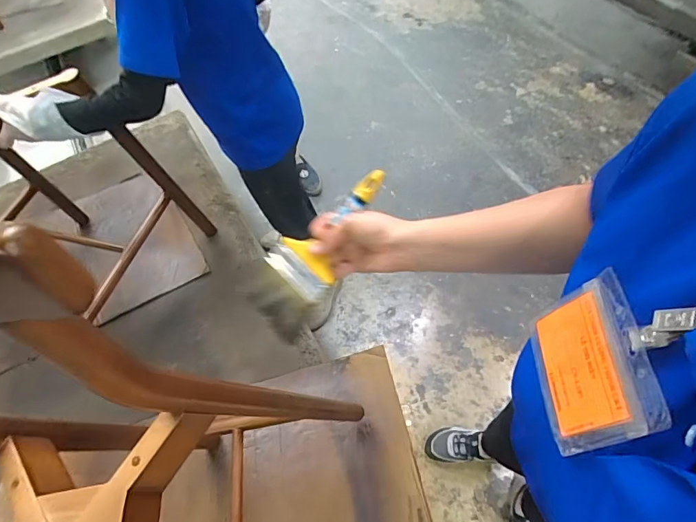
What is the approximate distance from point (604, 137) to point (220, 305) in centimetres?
169.3

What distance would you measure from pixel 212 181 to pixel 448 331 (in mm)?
982

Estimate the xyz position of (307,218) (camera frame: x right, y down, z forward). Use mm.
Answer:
(-130, -135, 1346)

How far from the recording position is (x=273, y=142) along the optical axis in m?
1.08

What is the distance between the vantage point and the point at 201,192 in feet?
4.79

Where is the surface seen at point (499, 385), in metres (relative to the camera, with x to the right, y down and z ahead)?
(0.503, 0.413, 1.397)

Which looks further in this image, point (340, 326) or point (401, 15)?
point (401, 15)

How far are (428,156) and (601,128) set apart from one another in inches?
29.35

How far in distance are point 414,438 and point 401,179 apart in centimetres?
105.8

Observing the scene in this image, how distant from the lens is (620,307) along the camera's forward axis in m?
0.26

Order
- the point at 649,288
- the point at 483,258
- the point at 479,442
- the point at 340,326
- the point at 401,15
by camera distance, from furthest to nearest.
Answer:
the point at 401,15, the point at 340,326, the point at 479,442, the point at 483,258, the point at 649,288

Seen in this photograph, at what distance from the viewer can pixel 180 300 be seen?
1211 millimetres

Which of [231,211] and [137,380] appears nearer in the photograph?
[137,380]

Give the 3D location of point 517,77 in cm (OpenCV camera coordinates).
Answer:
(81.0, -87.8, 201.7)

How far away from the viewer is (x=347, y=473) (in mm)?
944

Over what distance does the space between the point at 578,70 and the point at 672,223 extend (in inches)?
84.50

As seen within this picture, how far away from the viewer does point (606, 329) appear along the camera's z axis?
0.27 meters

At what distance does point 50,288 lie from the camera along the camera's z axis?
239 mm

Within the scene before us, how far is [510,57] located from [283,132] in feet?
4.99

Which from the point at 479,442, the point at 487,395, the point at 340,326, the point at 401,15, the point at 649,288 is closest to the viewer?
the point at 649,288

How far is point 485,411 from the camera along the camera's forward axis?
1360mm

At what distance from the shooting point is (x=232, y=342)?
1094mm

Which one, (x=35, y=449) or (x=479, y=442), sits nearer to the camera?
(x=35, y=449)
